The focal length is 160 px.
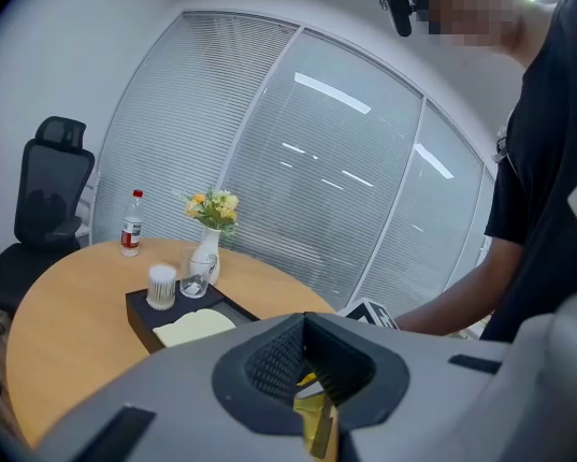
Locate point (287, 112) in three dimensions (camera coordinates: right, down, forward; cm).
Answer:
(-1.5, -72.4, 85.5)

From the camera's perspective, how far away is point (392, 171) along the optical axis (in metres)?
0.952

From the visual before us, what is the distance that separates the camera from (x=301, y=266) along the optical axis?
1.041 meters

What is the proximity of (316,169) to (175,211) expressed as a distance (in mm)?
907

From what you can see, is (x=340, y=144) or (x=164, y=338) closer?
(x=164, y=338)

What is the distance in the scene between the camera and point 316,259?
1.037 meters

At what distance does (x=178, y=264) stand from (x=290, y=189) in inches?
27.31

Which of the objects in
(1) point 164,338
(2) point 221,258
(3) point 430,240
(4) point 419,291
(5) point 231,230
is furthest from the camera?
(4) point 419,291

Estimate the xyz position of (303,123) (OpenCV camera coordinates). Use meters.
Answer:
(0.084, -0.658, 0.872)

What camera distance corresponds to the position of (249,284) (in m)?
0.639

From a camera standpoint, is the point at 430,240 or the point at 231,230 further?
the point at 430,240

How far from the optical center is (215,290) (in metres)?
0.398

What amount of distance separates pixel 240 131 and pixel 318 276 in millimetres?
1042

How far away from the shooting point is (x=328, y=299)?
3.617 ft

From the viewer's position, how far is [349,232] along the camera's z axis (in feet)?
3.335

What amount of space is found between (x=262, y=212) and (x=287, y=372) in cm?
92.2

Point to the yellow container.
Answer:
(315, 418)

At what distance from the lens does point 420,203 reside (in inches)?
39.64
